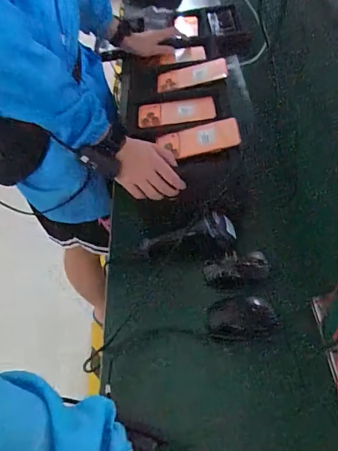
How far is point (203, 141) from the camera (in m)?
0.725
